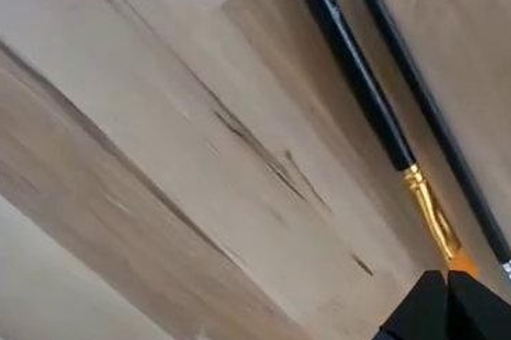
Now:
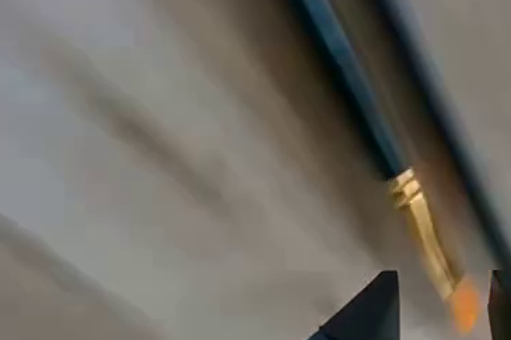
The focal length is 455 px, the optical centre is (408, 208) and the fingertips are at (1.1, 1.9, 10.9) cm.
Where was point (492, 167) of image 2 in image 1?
[478, 163]
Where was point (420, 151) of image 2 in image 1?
[427, 149]
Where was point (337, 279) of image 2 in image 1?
[364, 240]
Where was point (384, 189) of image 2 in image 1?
[401, 176]
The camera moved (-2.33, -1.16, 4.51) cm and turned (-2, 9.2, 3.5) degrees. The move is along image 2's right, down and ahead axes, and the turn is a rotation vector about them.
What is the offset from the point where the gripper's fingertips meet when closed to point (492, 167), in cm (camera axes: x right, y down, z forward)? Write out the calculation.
Same point in image 1: (478, 163)
Lens distortion: small
Corrected for the turn = (478, 163) rotated by (2, -9.2, -3.5) degrees = (401, 146)
Disparity in x = 401 - 492 = -91 px
Pixels from centre = 401 - 408 = -7 px
Depth = (focal length · move right - pixels from centre · move ahead) / disparity = (455 · (-2.33) - (-7) · 4.51) / (-91) = (-1060.15 - (-31.57)) / (-91) = -1028.58 / (-91) = 11.3 cm
Right of the camera = (x - centre x) · depth / focal length = (492 - 408) · 11.3 / 455 = 2.1 cm
Down from the camera = (y - centre y) · depth / focal length = (167 - 208) · 11.3 / 455 = -1.0 cm
From the fingertips = (right, down, depth) - fingertips = (2.1, -1.0, 11.3) - (1.1, 1.9, 10.9) = (1.0, -2.9, 0.4) cm
Between the fingers? no
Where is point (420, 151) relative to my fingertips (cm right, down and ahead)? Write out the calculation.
Same point in image 1: (427, 149)
Lens distortion: small
Corrected for the turn = (427, 149) rotated by (2, -9.2, -3.5) degrees = (349, 133)
Disparity in x = 349 - 420 = -71 px
Pixels from centre = 349 - 408 = -59 px
Depth = (focal length · move right - pixels from centre · move ahead) / disparity = (455 · (-2.33) - (-59) · 4.51) / (-71) = (-1060.15 - (-266.09)) / (-71) = -794.06 / (-71) = 11.2 cm
Right of the camera = (x - centre x) · depth / focal length = (420 - 408) · 11.2 / 455 = 0.3 cm
Down from the camera = (y - centre y) · depth / focal length = (151 - 208) · 11.2 / 455 = -1.4 cm
From the fingertips = (right, down, depth) - fingertips = (0.3, -1.4, 11.2) - (1.1, 1.9, 10.9) = (-0.8, -3.3, 0.3) cm
Between the fingers? no
